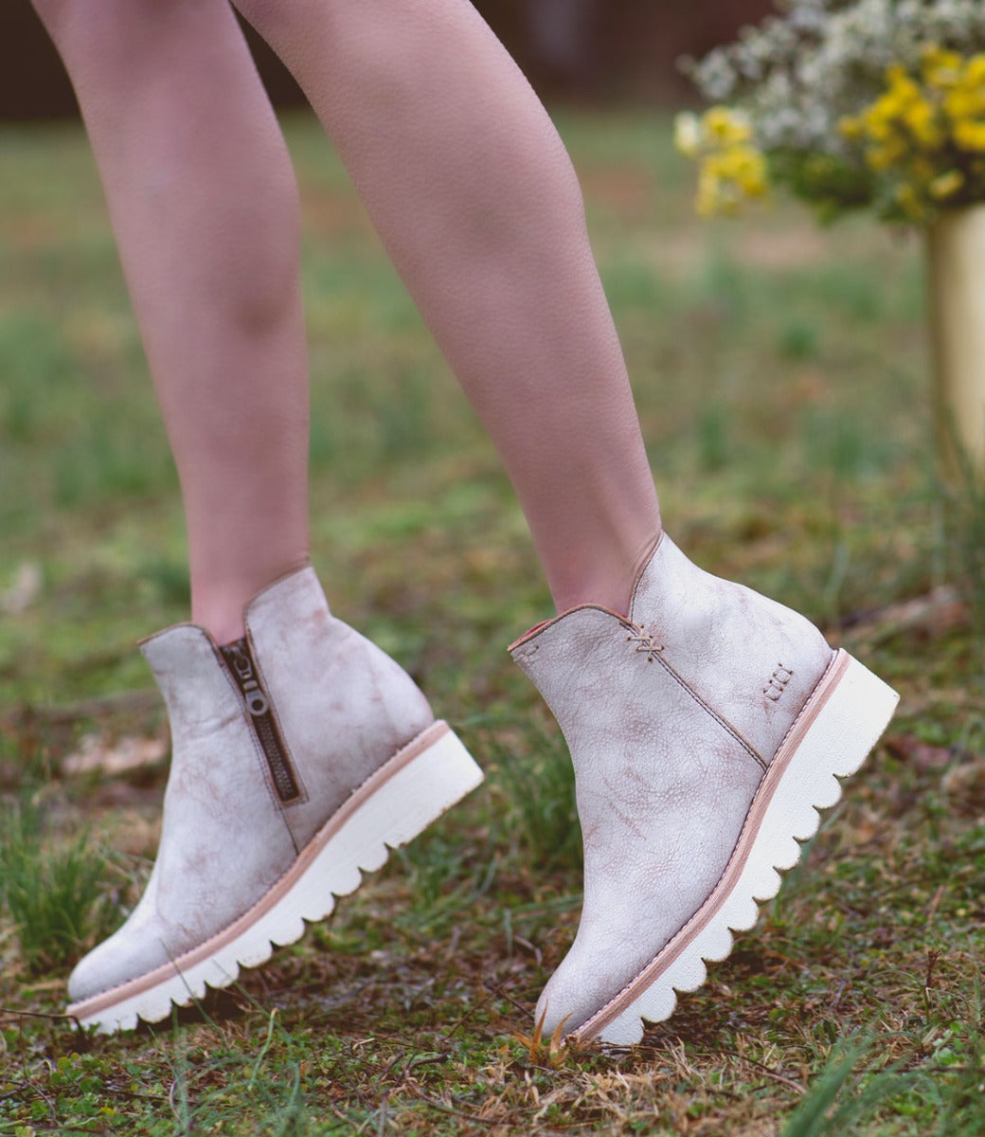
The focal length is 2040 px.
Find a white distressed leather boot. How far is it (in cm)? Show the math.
Location: (688, 777)
Opposite edges: (616, 1042), (739, 586)
Size in pixels = sqrt((739 - 616)**2 + (1042 - 586)**2) = 472 px
Physical size ~ 24.0 cm
Distance = focal length * physical size / size in pixels = 2040 * 24.0 / 472 = 103.7 cm
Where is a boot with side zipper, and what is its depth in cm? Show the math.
Location: (269, 796)
Opposite edges: (126, 1028), (365, 639)
Size in pixels = sqrt((365 - 126)**2 + (1028 - 639)**2) = 457 px
Physical size ~ 25.1 cm
Distance = focal length * physical size / size in pixels = 2040 * 25.1 / 457 = 112.0 cm
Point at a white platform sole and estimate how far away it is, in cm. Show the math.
Location: (306, 879)
Opposite edges: (104, 1033), (466, 752)
Size in pixels = sqrt((466 - 104)**2 + (1033 - 752)**2) = 458 px
Physical size ~ 24.9 cm
Distance = focal length * physical size / size in pixels = 2040 * 24.9 / 458 = 110.9 cm
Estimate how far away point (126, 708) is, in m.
1.627
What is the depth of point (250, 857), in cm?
111.9
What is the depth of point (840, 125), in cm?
166.2
